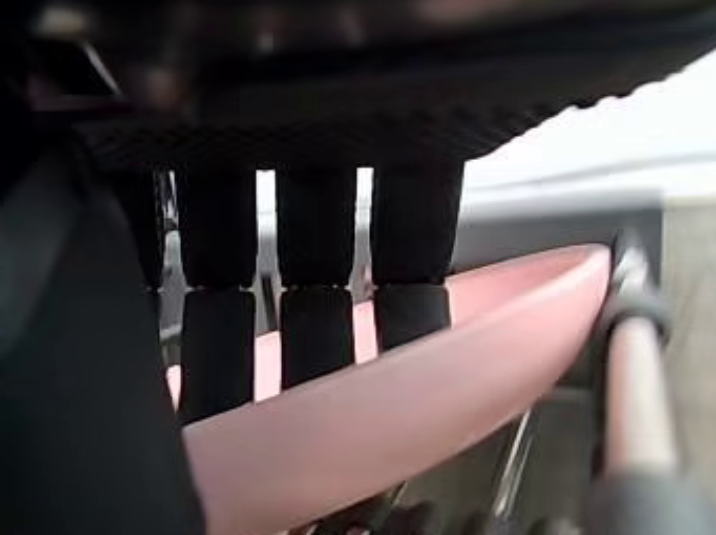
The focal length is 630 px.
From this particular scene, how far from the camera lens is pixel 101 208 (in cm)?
5.6

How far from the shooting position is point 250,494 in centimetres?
7.6

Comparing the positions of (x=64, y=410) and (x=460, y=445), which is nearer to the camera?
(x=64, y=410)

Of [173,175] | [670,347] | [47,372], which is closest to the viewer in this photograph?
[47,372]

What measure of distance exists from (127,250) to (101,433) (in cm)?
1.8

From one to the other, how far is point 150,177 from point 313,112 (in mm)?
51

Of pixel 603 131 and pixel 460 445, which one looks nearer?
pixel 460 445

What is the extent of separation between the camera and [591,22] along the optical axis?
2.19 inches

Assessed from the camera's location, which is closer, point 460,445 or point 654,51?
point 654,51

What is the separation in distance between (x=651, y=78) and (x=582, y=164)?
1.005ft

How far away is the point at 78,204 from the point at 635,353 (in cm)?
8.1

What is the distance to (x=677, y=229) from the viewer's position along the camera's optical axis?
0.206 metres

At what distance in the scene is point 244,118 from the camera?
0.063m

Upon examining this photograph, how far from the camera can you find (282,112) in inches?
2.46

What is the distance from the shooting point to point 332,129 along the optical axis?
71 millimetres

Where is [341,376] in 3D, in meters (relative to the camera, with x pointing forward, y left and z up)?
(0.083, 0.003, -0.015)

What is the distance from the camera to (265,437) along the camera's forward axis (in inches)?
3.03

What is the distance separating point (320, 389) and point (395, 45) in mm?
44

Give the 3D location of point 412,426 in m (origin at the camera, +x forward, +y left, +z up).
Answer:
(0.086, -0.007, -0.022)

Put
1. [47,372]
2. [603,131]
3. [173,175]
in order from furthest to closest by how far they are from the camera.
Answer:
1. [603,131]
2. [173,175]
3. [47,372]

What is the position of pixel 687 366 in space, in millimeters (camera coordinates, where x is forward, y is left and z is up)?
(207, -101, -32)

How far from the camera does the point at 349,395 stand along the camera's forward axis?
0.270 feet

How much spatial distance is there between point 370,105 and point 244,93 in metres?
0.013
